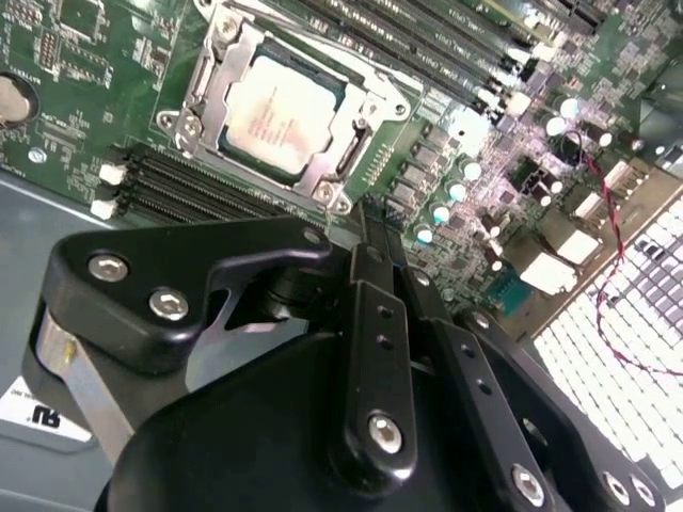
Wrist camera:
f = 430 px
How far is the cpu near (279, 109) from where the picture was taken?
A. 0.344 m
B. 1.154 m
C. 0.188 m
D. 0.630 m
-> C
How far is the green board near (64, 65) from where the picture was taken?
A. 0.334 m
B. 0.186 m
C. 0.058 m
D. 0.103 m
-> B
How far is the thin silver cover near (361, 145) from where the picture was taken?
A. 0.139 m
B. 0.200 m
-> B
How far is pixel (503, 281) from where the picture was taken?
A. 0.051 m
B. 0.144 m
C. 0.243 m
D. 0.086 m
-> C
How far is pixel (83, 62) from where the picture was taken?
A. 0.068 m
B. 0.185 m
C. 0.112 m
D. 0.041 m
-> B
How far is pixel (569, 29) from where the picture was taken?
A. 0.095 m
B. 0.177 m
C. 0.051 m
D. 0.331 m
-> B
